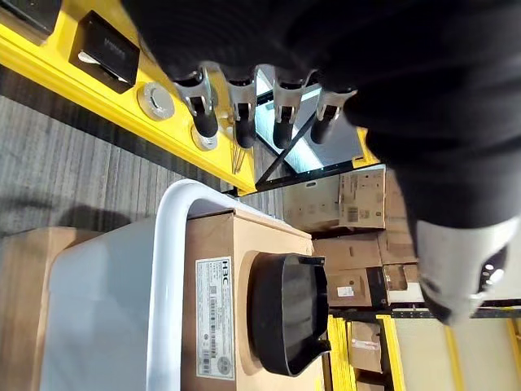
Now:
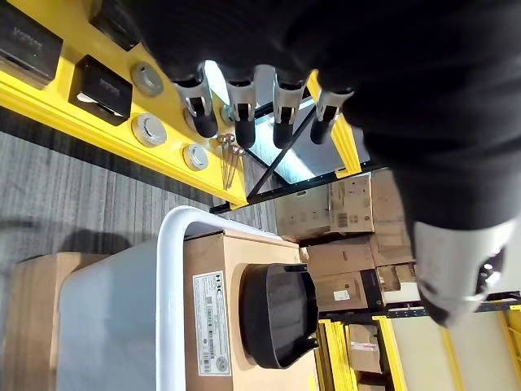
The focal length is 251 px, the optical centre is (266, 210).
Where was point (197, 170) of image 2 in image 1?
[205, 150]
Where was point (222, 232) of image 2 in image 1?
[232, 212]
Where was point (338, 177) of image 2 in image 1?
[354, 167]
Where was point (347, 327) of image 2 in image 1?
[349, 323]
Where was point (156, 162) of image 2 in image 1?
[162, 137]
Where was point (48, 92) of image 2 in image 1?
[46, 49]
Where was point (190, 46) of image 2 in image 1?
on the gripper
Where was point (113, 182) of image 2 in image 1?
[117, 157]
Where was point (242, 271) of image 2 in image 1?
[252, 260]
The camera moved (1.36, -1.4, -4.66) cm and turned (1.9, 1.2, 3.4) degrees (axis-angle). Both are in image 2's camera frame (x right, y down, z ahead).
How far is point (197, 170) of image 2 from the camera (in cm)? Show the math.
In image 1: (205, 150)
Lens distortion: small
Corrected for the turn = (205, 150) rotated by (-1.9, -1.2, -3.4) degrees = (197, 162)
Shift in y = 162 - 170 = -8 px, too small to triangulate
Estimated depth ≈ 76.8 cm
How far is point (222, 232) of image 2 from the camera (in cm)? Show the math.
In image 1: (232, 212)
Lens distortion: small
Corrected for the turn = (232, 212) rotated by (-1.9, -1.2, -3.4) degrees = (227, 223)
Shift in y = 223 - 232 = -9 px, too small to triangulate
Estimated depth ≈ 35.9 cm
